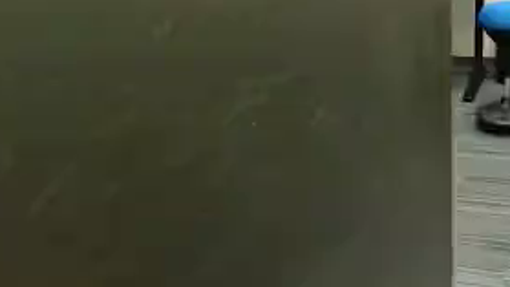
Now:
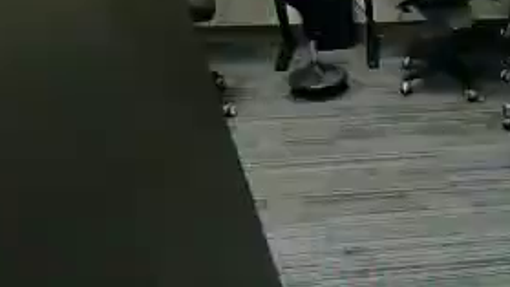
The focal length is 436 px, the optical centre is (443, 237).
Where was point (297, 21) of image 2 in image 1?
[490, 54]
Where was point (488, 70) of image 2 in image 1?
out of view
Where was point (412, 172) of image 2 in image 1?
out of view
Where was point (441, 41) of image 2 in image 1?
out of view
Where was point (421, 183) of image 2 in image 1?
out of view
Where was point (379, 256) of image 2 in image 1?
out of view
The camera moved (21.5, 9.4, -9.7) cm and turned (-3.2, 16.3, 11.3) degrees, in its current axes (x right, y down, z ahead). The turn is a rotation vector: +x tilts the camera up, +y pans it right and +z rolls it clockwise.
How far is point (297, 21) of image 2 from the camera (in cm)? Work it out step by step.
Match in image 1: (490, 54)
Lens distortion: small
With the camera's turn undone = (490, 54) rotated by (3.2, -16.3, -11.3) degrees = (324, 27)
Parallax in x = 324 - 297 = 27 px
Pixels from centre = 324 - 443 = -119 px
Depth = (focal length × move right - pixels from centre × move ahead) / parallax = (436 × 21.5 - (-119) × (-9.7)) / 27 = (9374 - 1154.3) / 27 = 8219.7 / 27 = 304.4 cm
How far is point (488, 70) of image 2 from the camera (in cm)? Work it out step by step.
Match in image 1: out of view, so can't triangulate
Estimated depth ≈ 265.5 cm
